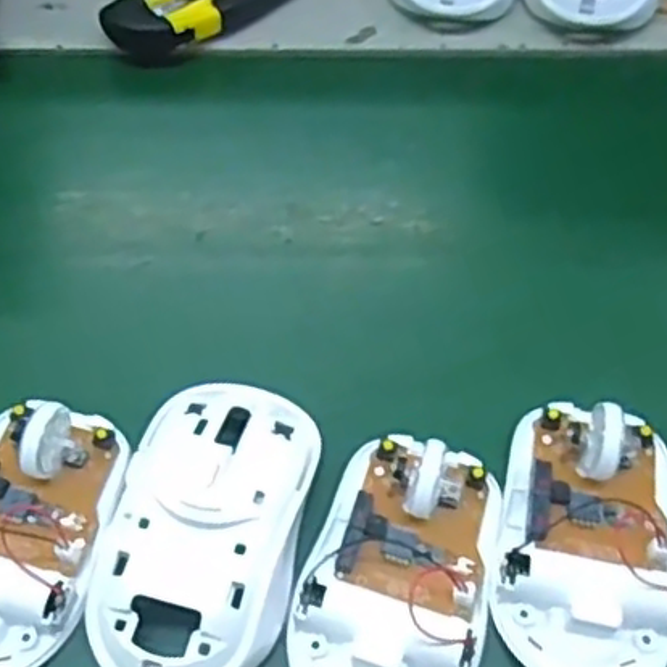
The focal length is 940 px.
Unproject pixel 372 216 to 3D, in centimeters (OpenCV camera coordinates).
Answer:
(1.6, -4.8, 38.9)

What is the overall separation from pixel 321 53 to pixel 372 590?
0.850 ft

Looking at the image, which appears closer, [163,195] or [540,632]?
[540,632]

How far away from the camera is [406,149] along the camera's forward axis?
0.423 m

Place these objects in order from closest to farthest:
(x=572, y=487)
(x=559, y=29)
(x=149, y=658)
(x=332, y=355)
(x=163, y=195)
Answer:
(x=149, y=658) → (x=572, y=487) → (x=332, y=355) → (x=163, y=195) → (x=559, y=29)

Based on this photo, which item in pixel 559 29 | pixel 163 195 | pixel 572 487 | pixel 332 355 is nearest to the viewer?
pixel 572 487

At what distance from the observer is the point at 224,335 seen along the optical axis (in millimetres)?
353

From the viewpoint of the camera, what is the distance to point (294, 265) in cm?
37.3

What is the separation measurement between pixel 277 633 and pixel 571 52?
11.98 inches

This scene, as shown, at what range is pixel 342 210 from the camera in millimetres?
390

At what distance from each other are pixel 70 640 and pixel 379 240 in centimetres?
19.1

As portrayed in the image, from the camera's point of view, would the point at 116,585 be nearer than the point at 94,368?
Yes

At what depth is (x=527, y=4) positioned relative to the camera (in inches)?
17.83

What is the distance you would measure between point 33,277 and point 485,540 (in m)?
0.199

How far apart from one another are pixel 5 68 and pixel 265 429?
227 mm

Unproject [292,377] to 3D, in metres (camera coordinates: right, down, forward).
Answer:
(-0.015, 0.016, 0.345)

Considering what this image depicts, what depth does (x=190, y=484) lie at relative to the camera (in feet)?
0.943

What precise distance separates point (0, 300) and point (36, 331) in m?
0.022

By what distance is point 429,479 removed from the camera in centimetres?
29.8

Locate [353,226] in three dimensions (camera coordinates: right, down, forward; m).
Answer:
(0.008, -0.044, 0.386)

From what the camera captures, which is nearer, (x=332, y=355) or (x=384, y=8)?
(x=332, y=355)

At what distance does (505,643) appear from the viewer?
292 mm

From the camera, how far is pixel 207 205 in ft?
1.273
